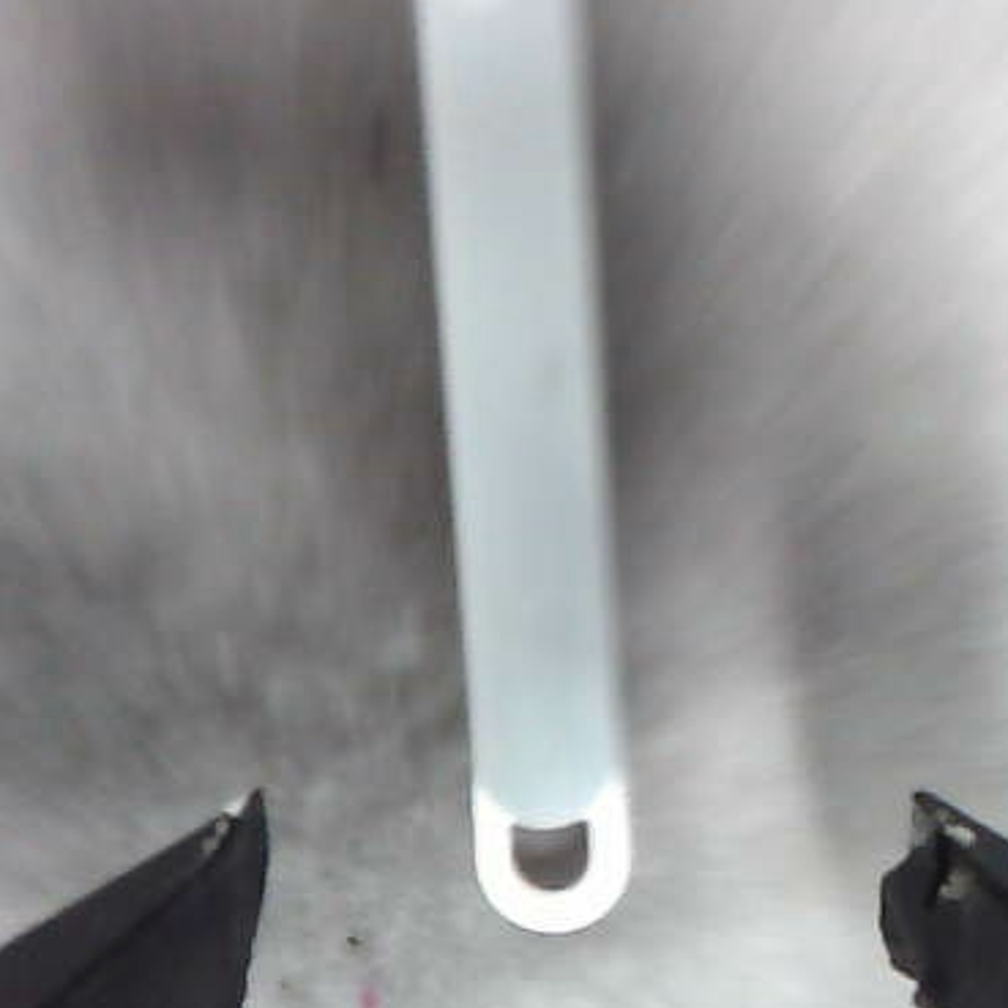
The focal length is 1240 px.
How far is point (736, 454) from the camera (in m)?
0.17
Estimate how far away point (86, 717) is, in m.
0.16
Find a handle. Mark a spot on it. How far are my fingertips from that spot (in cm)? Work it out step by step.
Where the fingertips would meet: at (585, 840), depth ≈ 13.3 cm
Handle: at (512, 422), depth ≈ 16.4 cm
Ahead = object depth - fingertip depth = 16.4 - 13.3 = 3.1 cm
Right of the fingertips ≈ -1.0 cm
Down from the fingertips ≈ -4.9 cm
Straight-line distance = √(ahead² + right² + down²) = √(3.1² + (-1.0)² + (-4.9)²) = 5.9 cm
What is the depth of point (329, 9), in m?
0.17
